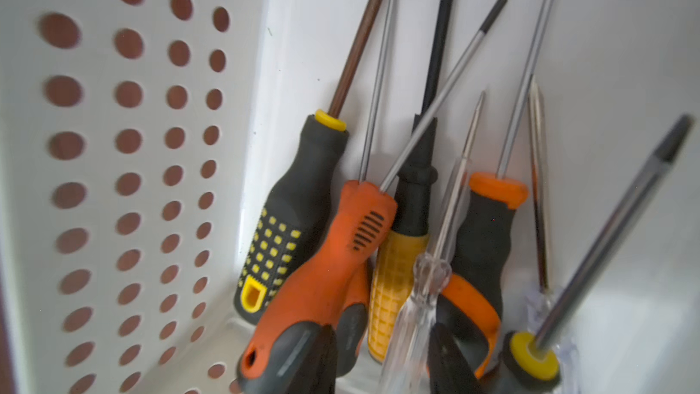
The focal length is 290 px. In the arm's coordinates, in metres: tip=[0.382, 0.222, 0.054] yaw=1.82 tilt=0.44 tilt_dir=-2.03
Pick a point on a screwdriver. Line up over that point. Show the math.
Screwdriver: pixel (297, 206)
Spot straight below the gripper: (397, 304)
Error right in the image ≈ -0.042 m
Error up in the image ≈ 0.033 m
Image right, in the arm's axes = (cos(yaw), sin(yaw)) = (cos(1.82), sin(1.82)) = (-0.247, 0.969)
Image up, in the arm's axes = (-sin(yaw), cos(yaw)) = (-0.969, -0.247)
Move = error right × image right + error up × image up = -0.042 × (-0.247, 0.969) + 0.033 × (-0.969, -0.247) = (-0.022, -0.049) m
New position = tip + move = (0.382, 0.222) + (-0.022, -0.049) = (0.360, 0.173) m
Distance to move = √((-0.022)² + (-0.049)²) = 0.054 m
Lined up before the move (within 0.02 m)? 0.054 ≥ 0.02, so no
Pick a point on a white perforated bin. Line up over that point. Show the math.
White perforated bin: pixel (680, 28)
Spot straight below the gripper: (397, 304)
Error right in the image ≈ 0.081 m
Error up in the image ≈ 0.091 m
Image right, in the arm's axes = (cos(yaw), sin(yaw)) = (cos(1.82), sin(1.82)) = (-0.247, 0.969)
Image up, in the arm's axes = (-sin(yaw), cos(yaw)) = (-0.969, -0.247)
Move = error right × image right + error up × image up = 0.081 × (-0.247, 0.969) + 0.091 × (-0.969, -0.247) = (-0.108, 0.056) m
New position = tip + move = (0.382, 0.222) + (-0.108, 0.056) = (0.274, 0.278) m
Distance to move = √((-0.108)² + 0.056²) = 0.122 m
Lined up before the move (within 0.02 m)? 0.122 ≥ 0.02, so no
